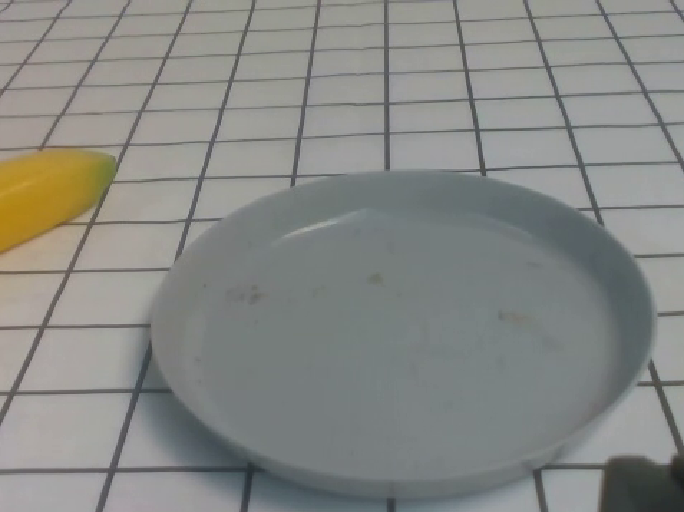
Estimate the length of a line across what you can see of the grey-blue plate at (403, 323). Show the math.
Actual size ≈ 18.3 cm
Edges: (151, 334), (654, 334)
Size in the image = 654 - 151 = 503 px
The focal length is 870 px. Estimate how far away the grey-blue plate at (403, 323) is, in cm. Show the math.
Depth = focal length × actual size / size in the image = 870 × 18.3 / 503 = 31.7 cm
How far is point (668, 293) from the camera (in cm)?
35.5
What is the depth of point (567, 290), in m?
0.354
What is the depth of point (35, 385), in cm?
33.7
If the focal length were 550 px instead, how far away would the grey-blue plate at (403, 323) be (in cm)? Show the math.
Depth = focal length × actual size / size in the image = 550 × 18.3 / 503 = 20.0 cm
